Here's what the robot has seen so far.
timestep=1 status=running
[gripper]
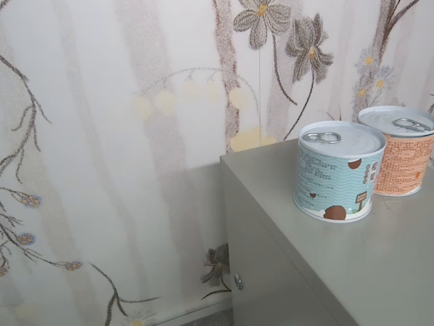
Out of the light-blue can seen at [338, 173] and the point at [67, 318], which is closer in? The light-blue can seen at [338, 173]
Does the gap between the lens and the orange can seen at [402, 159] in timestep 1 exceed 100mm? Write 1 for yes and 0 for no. 1
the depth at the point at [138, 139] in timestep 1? 475mm
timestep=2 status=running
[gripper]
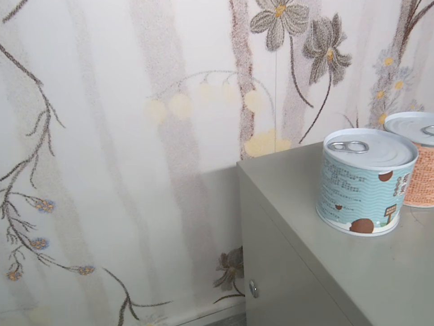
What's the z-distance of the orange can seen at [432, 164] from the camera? 257mm
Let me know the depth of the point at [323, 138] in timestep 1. 272mm
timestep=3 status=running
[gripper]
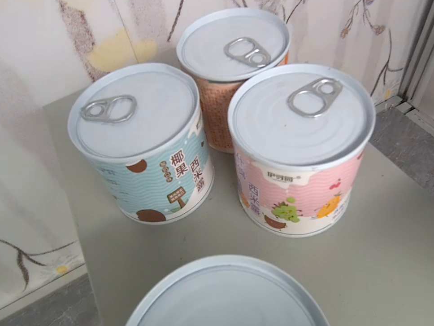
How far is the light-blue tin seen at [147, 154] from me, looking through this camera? 155mm
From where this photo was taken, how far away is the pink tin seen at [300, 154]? 142mm
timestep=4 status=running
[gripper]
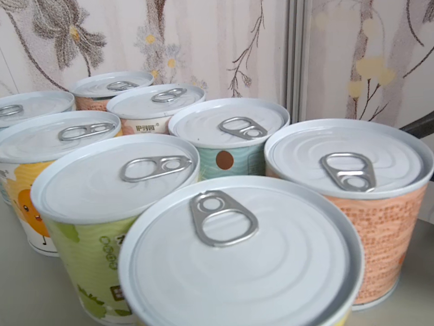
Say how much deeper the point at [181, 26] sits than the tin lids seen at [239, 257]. 497mm
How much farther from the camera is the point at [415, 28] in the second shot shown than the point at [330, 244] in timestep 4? 436mm
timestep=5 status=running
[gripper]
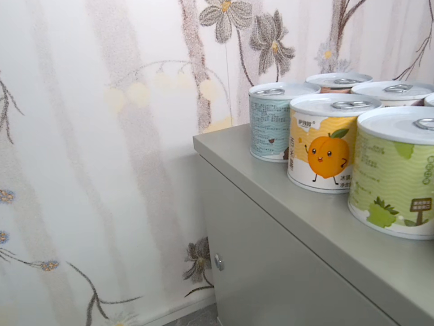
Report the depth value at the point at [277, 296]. 286mm
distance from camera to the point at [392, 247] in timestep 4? 119mm
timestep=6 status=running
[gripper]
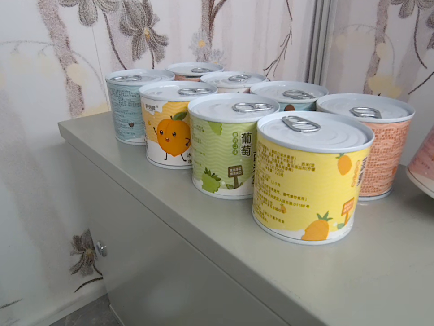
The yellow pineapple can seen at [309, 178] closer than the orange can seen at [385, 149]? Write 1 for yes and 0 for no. 1
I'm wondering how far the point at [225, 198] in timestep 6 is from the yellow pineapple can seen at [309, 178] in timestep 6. 85mm
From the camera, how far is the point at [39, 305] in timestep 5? 511mm
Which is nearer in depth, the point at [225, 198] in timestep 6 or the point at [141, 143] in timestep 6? The point at [225, 198] in timestep 6
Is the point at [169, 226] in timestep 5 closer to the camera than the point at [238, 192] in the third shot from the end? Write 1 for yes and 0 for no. 0
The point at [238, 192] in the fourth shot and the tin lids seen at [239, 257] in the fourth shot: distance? 34mm
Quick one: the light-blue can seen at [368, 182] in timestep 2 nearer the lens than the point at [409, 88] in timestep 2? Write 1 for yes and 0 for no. 1
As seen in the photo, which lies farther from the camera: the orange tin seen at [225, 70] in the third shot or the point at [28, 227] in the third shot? The point at [28, 227] in the third shot
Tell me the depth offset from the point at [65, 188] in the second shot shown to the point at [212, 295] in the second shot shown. 168mm
